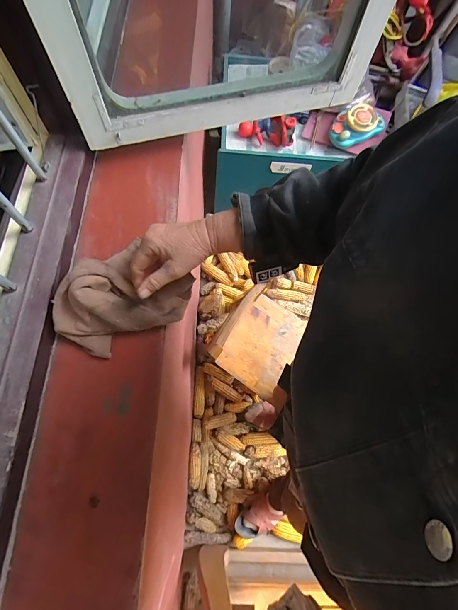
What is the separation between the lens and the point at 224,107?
1.953 ft

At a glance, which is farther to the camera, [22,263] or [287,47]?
[287,47]

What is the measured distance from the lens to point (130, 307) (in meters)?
0.476

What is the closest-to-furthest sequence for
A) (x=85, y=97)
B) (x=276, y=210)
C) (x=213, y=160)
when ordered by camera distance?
(x=276, y=210), (x=85, y=97), (x=213, y=160)

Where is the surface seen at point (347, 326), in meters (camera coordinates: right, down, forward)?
(0.076, 0.014, 0.206)

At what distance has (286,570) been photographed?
114.5 cm

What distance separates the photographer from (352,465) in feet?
0.661

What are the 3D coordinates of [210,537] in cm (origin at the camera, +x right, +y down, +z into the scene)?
(-6.7, 84.5, 116.8)

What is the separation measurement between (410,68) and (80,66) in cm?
182.2

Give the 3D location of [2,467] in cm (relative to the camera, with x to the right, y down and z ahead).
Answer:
(-28.2, 20.2, 40.1)

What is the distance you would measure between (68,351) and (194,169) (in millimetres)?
1097

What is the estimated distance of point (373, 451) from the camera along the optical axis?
7.66 inches

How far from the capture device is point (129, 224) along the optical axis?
58.5cm

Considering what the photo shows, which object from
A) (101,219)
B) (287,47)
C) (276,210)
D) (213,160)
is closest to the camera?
(276,210)

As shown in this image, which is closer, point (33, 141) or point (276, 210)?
point (276, 210)

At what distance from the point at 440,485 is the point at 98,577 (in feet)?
1.453

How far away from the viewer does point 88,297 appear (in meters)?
0.440

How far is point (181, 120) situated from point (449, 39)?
1.142 m

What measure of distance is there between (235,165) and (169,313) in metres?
1.051

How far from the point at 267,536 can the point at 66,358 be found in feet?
3.594

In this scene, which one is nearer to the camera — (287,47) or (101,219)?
(101,219)

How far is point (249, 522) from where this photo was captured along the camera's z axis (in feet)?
3.772

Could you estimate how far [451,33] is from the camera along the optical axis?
108.9 cm
